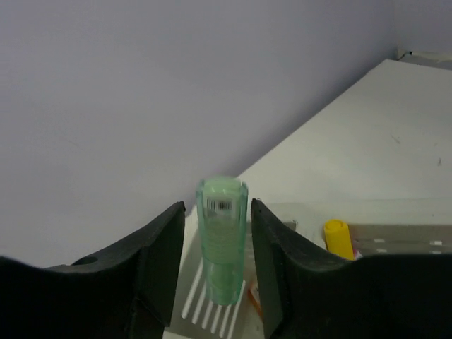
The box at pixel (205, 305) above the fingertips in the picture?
no
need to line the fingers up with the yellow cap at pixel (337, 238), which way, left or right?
right
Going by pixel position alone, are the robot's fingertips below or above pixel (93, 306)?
above
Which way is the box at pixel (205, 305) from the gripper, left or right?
left
